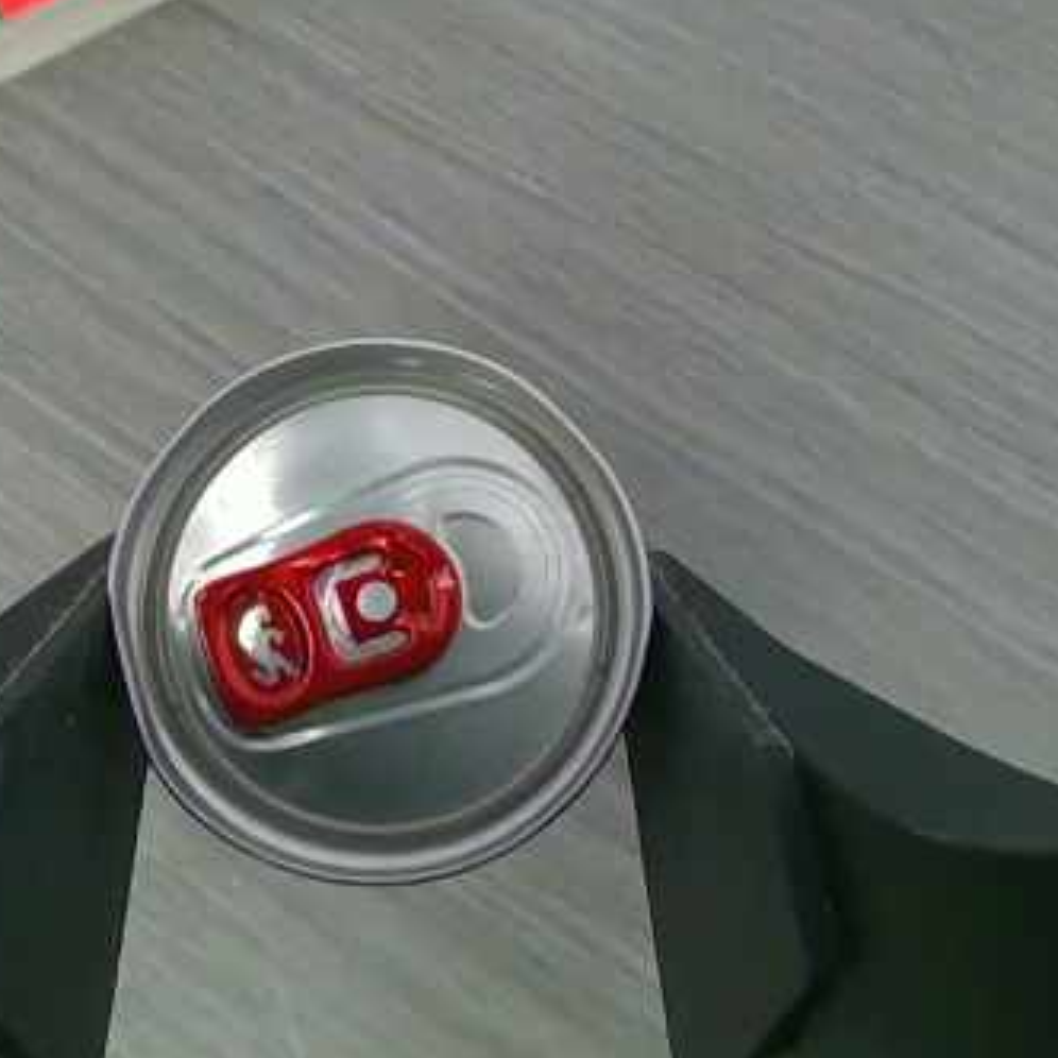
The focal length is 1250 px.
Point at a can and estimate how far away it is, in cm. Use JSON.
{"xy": [380, 584], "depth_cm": 11.8}
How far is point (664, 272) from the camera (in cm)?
26.2
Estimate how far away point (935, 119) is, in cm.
26.7
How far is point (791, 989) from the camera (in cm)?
8.0
